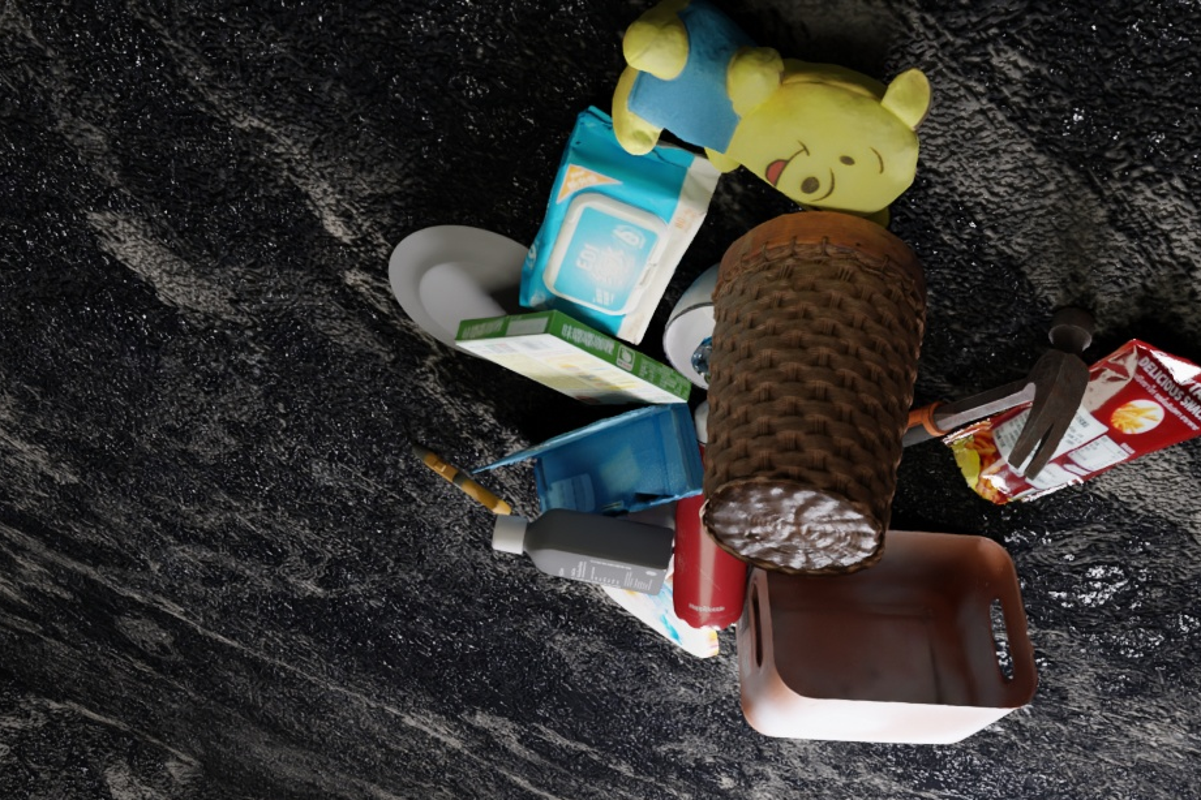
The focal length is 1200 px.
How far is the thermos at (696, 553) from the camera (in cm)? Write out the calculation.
Edge pixels: (705, 402), (696, 627)
Real span across the line of sight: about 21.8 cm
Apparent span = sqrt((705 - 696)^2 + (627 - 402)^2) = 225 px
Depth = focal length * real span / apparent span = 1200 * 21.8 / 225 = 116.3 cm
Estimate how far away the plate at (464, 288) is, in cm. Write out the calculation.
Edge pixels: (388, 272), (522, 272)
Real span across the line of sight: about 12.1 cm
Apparent span = 522 - 388 = 134 px
Depth = focal length * real span / apparent span = 1200 * 12.1 / 134 = 108.4 cm
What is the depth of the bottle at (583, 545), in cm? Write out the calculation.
Edge pixels: (493, 531), (671, 561)
Real span across the line of sight: about 17.9 cm
Apparent span = sqrt((671 - 493)^2 + (561 - 531)^2) = 181 px
Depth = focal length * real span / apparent span = 1200 * 17.9 / 181 = 118.7 cm
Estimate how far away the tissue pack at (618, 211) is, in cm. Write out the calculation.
Edge pixels: (669, 144), (600, 330)
Real span across the line of sight: about 15.4 cm
Apparent span = sqrt((669 - 600)^2 + (330 - 144)^2) = 198 px
Depth = focal length * real span / apparent span = 1200 * 15.4 / 198 = 93.3 cm
